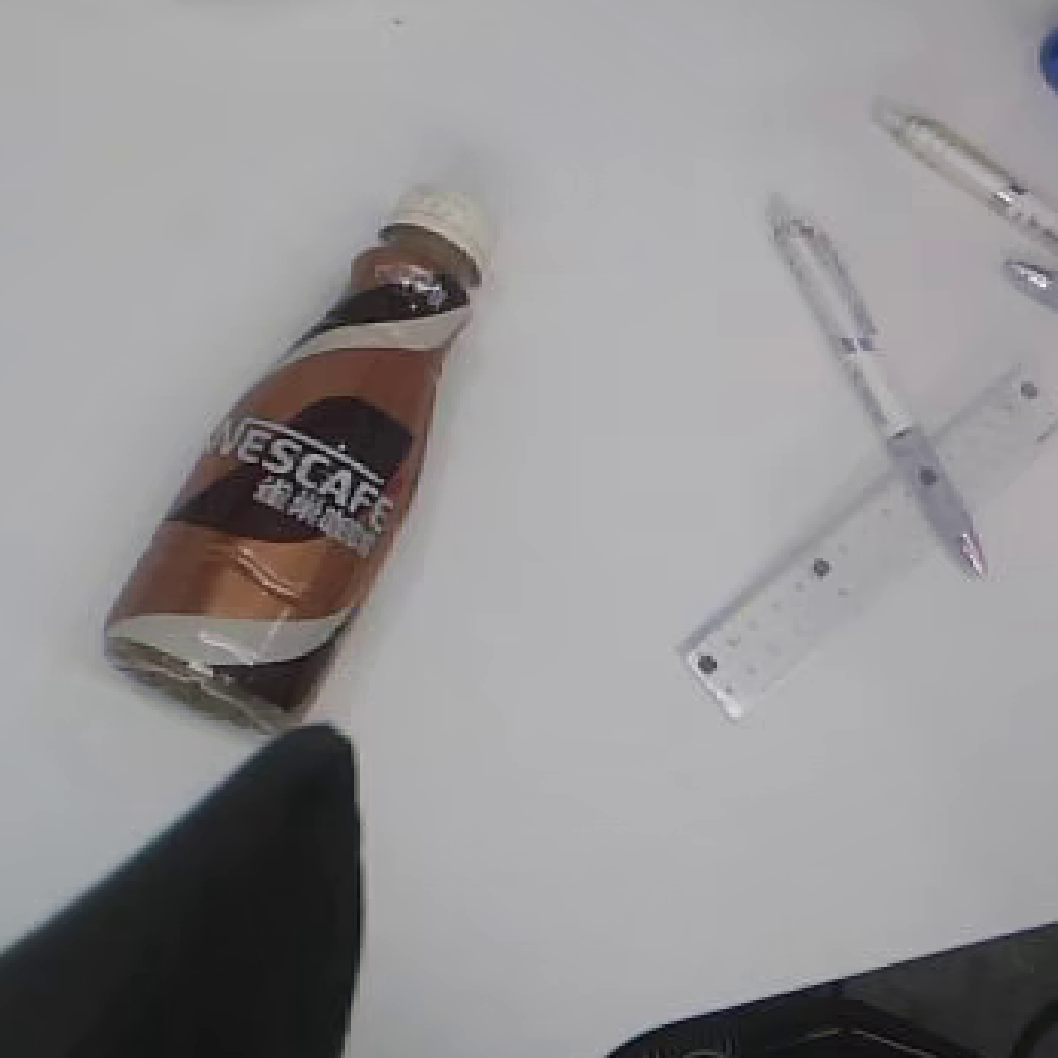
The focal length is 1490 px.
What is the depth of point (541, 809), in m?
0.448
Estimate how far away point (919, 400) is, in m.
0.525
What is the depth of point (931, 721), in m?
0.492
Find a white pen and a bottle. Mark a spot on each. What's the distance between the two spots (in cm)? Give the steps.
White pen: pixel (922, 135), depth ~ 55.0 cm
Bottle: pixel (239, 605), depth ~ 38.4 cm
Difference in the image plane ~ 25.0 cm
Depth difference = 55.0 - 38.4 = 16.6 cm
Total distance = sqrt(difference in the image plane**2 + depth difference**2) = sqrt(25.0**2 + 16.6**2) = 30.0 cm
